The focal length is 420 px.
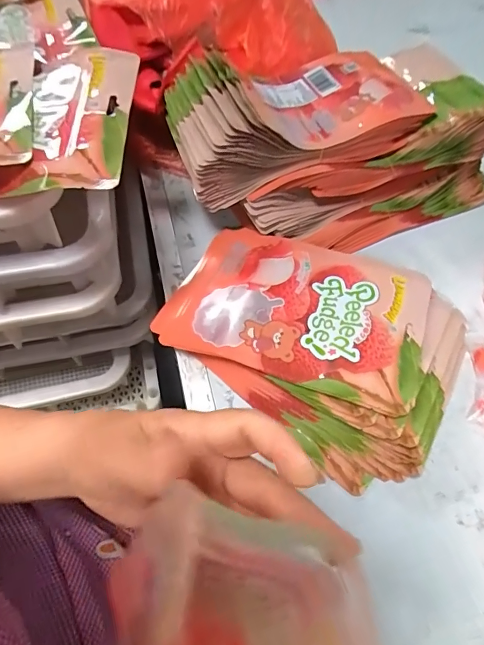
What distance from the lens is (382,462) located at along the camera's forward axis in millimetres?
351

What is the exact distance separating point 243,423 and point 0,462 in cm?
15.7

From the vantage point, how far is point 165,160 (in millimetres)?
532

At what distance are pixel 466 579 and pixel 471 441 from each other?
0.363 ft

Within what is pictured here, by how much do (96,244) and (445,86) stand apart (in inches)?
16.32

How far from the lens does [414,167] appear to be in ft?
1.512

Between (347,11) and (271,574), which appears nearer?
(271,574)

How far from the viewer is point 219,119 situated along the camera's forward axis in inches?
15.78

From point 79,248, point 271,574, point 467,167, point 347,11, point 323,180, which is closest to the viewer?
point 271,574

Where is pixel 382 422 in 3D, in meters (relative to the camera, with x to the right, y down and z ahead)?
(0.113, 0.081, 0.336)

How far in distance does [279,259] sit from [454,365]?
0.193 metres

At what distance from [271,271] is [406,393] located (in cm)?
17.0

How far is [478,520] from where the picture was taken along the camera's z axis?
339 mm

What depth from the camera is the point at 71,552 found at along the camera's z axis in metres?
0.342

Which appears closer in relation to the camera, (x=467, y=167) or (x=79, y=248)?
(x=79, y=248)

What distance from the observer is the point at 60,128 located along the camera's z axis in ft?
0.974

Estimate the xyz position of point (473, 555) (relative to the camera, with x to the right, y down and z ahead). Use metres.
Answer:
(0.182, 0.183, 0.326)

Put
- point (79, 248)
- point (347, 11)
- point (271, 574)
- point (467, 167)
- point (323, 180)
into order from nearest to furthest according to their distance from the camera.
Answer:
1. point (271, 574)
2. point (79, 248)
3. point (323, 180)
4. point (467, 167)
5. point (347, 11)

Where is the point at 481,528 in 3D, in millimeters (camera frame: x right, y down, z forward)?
(193, 167, 336)

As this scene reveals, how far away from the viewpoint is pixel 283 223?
0.453 meters

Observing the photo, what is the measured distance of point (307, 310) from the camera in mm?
397

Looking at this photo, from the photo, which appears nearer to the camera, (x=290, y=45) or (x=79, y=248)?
(x=79, y=248)

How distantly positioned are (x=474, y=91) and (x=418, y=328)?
28.3 cm
